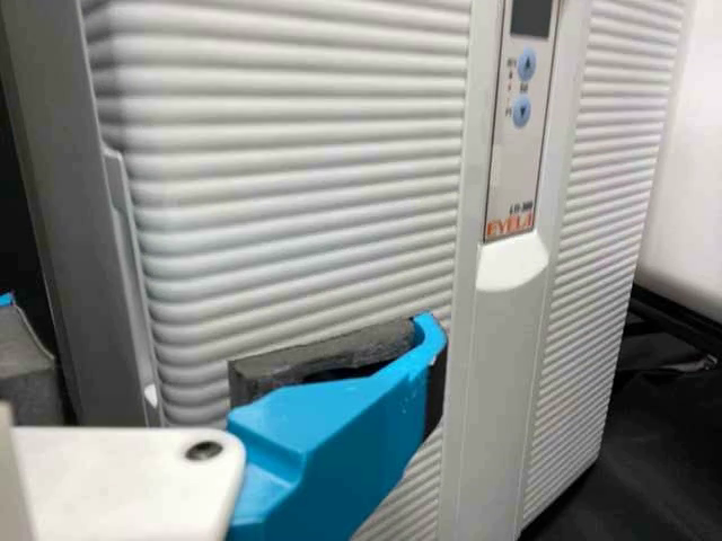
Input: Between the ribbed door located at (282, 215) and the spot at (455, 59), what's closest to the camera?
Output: ribbed door located at (282, 215)
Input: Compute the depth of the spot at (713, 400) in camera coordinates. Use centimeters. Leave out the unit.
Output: 51.7
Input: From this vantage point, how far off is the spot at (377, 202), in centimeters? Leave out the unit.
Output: 18.5
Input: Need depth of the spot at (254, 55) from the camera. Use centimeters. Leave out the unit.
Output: 14.4
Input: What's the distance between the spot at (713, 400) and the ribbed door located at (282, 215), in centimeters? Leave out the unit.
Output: 54.6
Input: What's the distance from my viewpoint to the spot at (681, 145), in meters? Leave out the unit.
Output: 0.343
